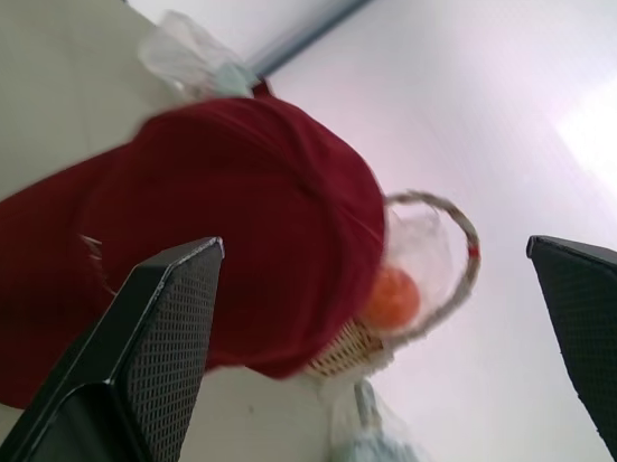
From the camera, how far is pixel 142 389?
0.208 feet

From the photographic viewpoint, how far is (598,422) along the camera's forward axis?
0.078m

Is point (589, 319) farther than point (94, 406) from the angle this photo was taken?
Yes

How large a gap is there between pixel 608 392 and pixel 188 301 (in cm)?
7.5

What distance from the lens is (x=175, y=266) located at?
7.7 centimetres

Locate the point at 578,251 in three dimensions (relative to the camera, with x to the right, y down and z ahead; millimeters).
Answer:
(52, 4, 85)

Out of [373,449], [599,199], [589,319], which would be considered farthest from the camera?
[599,199]

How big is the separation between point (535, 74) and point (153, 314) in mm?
804

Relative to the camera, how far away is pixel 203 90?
0.472 metres

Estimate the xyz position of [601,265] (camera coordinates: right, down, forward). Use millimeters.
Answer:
(51, 6, 76)

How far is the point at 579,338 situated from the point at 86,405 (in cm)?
8.5

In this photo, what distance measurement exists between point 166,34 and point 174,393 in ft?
1.660

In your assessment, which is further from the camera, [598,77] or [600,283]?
[598,77]

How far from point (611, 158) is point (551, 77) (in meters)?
0.160

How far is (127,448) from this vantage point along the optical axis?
64 mm

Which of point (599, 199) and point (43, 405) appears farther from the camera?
point (599, 199)

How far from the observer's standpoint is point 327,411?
47.4 centimetres

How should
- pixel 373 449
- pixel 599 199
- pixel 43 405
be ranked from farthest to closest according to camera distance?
pixel 599 199 > pixel 373 449 > pixel 43 405

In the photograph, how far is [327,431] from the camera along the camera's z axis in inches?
17.98

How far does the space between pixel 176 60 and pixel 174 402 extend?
47.3cm

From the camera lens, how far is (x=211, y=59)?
49.8 centimetres

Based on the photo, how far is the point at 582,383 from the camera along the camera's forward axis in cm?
8.3

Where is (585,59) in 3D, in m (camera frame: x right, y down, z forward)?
(0.439, -0.272, 0.684)
